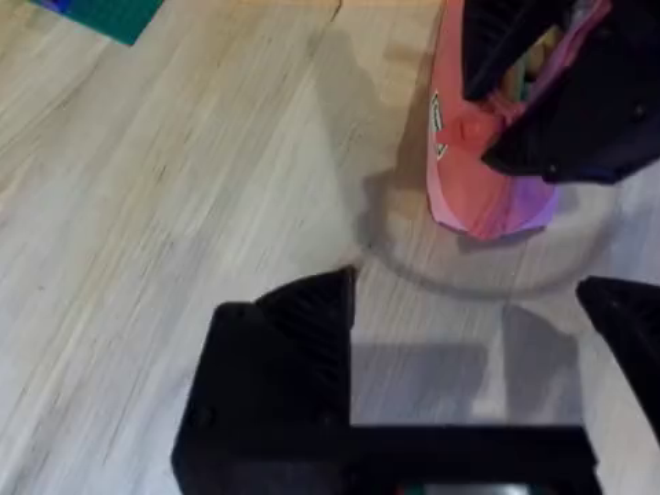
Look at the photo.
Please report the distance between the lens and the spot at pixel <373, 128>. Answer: About 339 mm
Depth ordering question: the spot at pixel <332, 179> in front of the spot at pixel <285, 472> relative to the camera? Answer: No
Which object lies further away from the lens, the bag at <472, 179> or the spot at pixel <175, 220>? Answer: The spot at pixel <175, 220>
